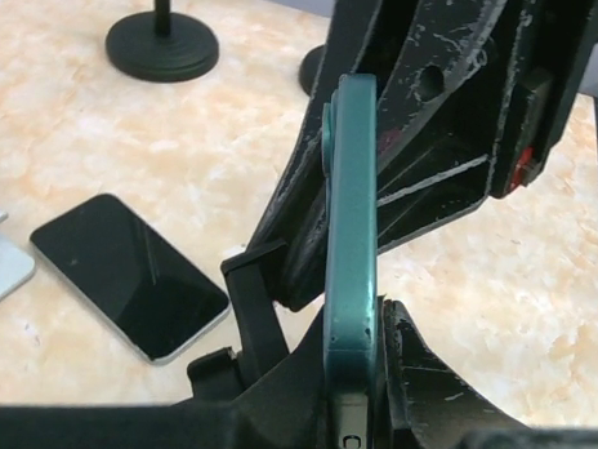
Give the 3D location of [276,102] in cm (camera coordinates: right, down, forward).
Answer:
(-2.1, -12.3, 57.6)

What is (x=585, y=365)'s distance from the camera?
0.401 m

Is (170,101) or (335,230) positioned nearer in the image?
(335,230)

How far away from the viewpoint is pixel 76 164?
49.3 centimetres

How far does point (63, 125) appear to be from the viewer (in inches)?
20.55

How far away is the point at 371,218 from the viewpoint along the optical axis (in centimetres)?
9.1

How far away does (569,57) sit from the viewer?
0.148 metres

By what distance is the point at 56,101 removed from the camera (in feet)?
1.785

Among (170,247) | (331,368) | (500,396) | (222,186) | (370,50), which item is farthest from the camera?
(222,186)

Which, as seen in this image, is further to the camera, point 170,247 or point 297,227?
point 170,247

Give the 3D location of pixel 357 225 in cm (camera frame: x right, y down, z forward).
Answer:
(1.0, 0.0, 9.0)

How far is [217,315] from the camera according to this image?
1.310 feet

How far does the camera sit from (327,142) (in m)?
0.116

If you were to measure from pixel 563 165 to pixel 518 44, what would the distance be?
47.5 cm

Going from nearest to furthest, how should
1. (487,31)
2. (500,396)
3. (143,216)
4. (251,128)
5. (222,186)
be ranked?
(487,31) < (500,396) < (143,216) < (222,186) < (251,128)

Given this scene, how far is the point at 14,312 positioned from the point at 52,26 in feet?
1.175

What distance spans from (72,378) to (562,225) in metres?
0.423

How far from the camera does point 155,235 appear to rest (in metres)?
0.439

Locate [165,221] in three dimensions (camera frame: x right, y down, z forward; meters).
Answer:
(-0.105, -0.002, 0.460)

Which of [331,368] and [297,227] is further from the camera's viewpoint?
[297,227]

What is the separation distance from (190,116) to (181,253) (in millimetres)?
171

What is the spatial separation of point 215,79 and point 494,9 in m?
0.494
